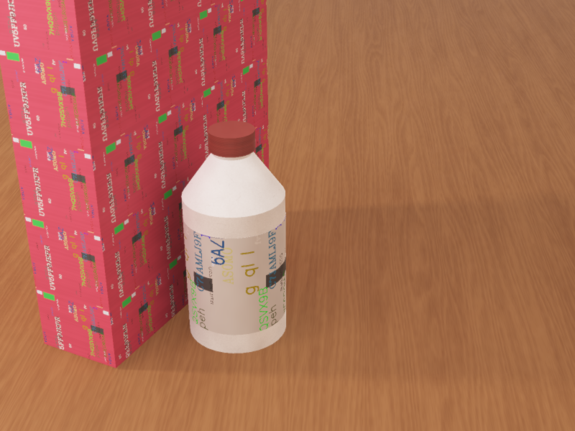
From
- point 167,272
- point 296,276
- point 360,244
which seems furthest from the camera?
point 360,244

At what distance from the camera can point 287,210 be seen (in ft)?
2.593

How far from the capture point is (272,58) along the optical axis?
1.181 meters

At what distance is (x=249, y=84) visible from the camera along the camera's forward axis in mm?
670

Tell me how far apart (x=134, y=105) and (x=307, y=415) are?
217mm

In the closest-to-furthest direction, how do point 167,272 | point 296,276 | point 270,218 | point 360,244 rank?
1. point 270,218
2. point 167,272
3. point 296,276
4. point 360,244

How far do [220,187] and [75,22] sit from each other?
137mm

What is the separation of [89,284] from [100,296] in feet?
0.034

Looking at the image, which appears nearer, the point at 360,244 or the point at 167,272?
the point at 167,272

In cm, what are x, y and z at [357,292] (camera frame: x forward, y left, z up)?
(67.1, -5.3, -5.7)

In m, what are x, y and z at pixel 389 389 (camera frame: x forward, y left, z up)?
(0.569, -0.065, -0.111)

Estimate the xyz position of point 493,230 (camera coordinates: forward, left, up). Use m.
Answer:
(0.757, -0.174, -0.012)

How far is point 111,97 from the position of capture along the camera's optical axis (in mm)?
523

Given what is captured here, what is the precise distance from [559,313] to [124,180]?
0.324 metres

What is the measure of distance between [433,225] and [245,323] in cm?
23.9

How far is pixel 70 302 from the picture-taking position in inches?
22.89

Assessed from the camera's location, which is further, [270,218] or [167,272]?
[167,272]

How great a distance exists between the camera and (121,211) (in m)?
0.556

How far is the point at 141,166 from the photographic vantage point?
56.5 cm

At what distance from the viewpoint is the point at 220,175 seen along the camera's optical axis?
56.1 cm

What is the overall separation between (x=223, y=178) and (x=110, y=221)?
7.4 centimetres

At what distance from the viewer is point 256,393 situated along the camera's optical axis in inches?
22.29

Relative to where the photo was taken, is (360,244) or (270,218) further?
(360,244)
